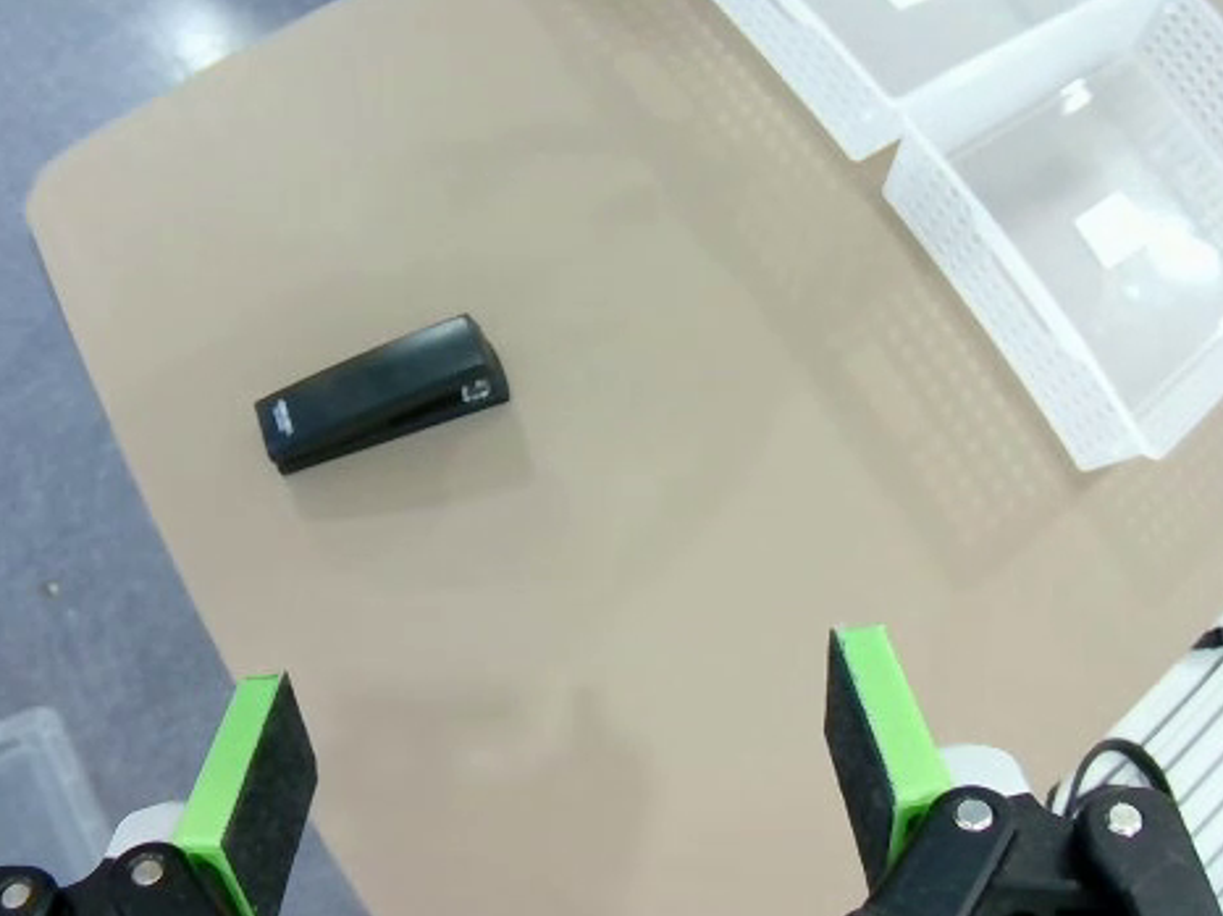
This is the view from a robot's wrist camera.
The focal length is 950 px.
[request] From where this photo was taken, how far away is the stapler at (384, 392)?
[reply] 43.0 centimetres
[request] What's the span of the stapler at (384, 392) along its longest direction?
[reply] 11.5 centimetres
